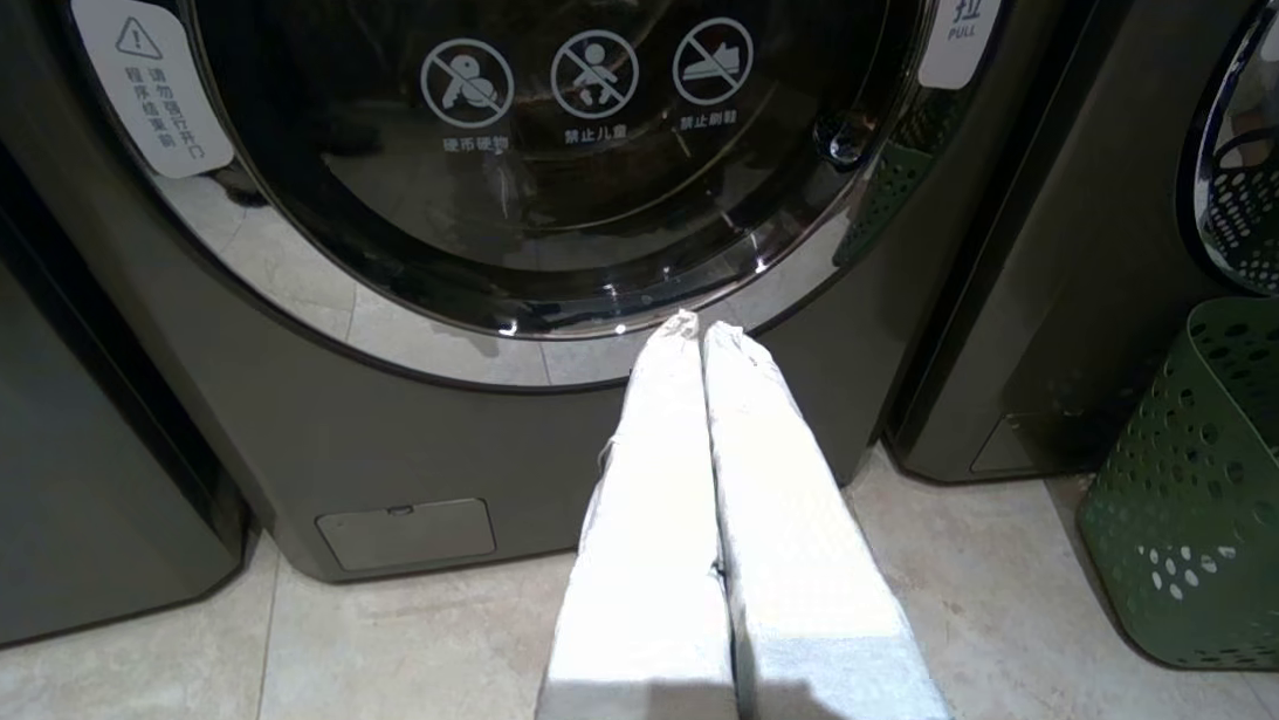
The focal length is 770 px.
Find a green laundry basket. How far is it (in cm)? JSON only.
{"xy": [1230, 509], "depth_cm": 62.2}
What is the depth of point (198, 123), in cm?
41.4
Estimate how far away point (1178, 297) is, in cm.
70.8
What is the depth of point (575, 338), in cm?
59.1
